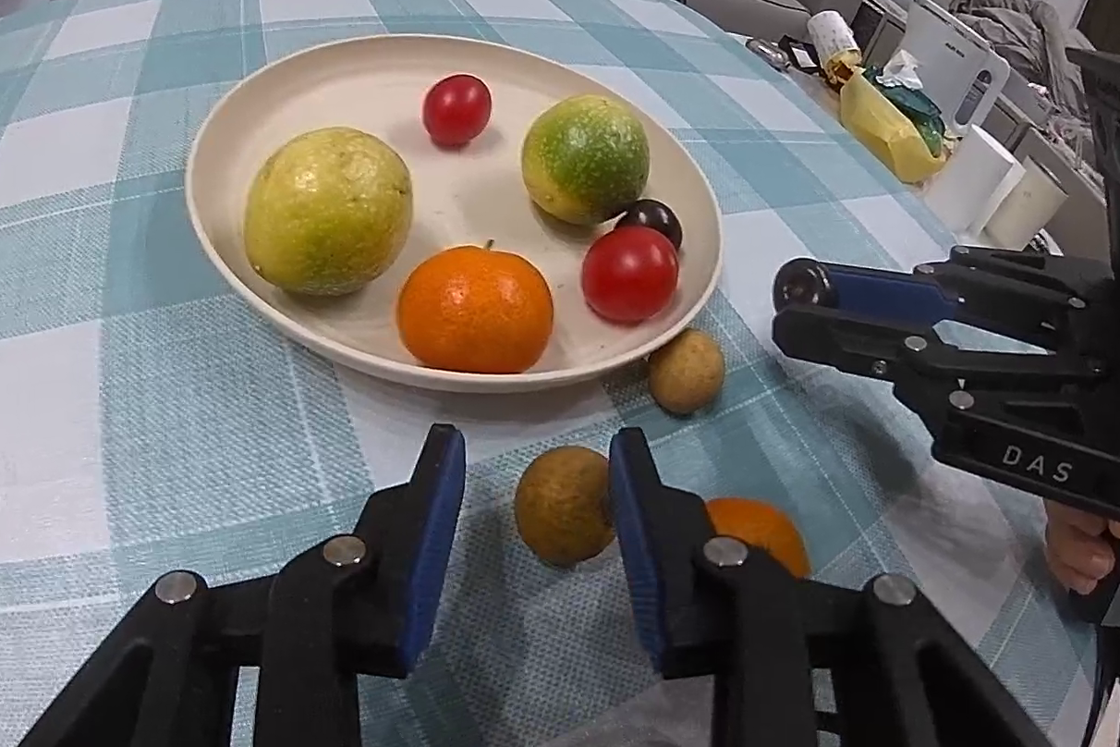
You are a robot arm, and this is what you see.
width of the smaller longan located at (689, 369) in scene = 2.5cm
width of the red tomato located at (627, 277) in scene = 3.0cm
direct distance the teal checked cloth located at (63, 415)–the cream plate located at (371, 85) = 19.1cm
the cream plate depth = 24.3cm
